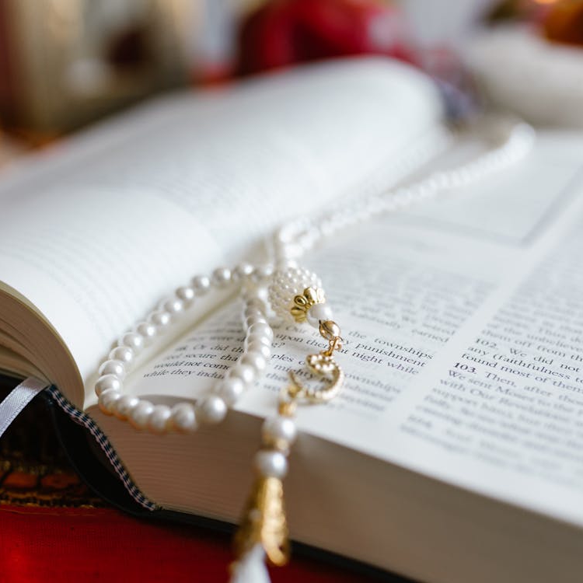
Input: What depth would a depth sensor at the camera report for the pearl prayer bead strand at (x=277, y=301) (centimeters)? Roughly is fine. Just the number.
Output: 35
